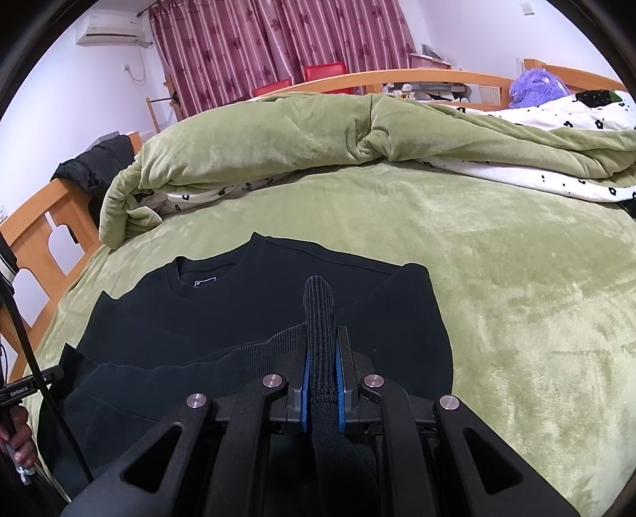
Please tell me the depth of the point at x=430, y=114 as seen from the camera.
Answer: The point at x=430, y=114 sits about 41.9cm away.
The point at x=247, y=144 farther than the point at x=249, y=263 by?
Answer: Just about 17.5cm.
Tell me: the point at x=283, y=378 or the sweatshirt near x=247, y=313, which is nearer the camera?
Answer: The nearer one is the point at x=283, y=378.
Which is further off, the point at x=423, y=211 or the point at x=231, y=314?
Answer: It's the point at x=423, y=211.
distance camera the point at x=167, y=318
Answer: Approximately 27.9cm.
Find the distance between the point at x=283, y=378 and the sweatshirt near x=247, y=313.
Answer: roughly 18.8cm
